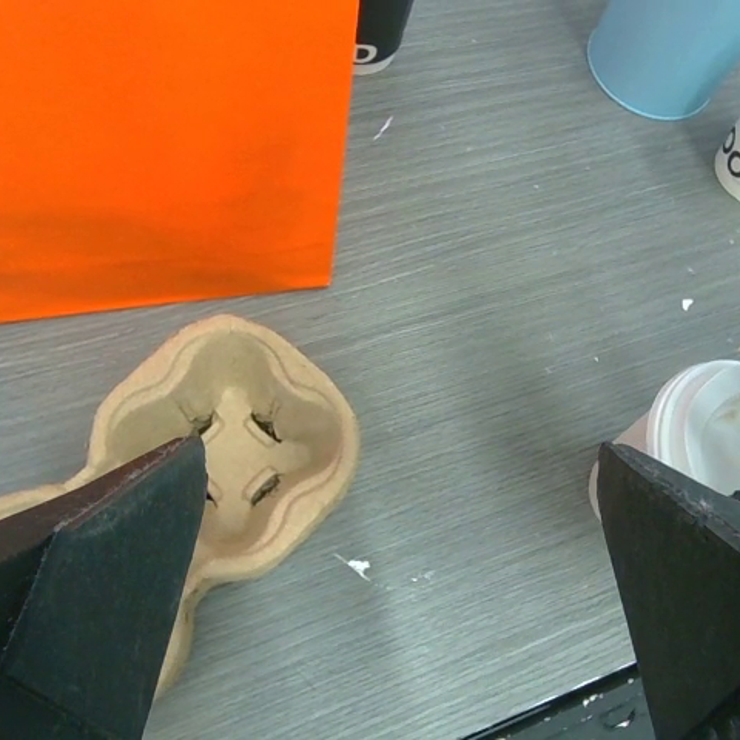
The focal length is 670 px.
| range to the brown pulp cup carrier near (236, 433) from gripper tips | 8.2 inches |
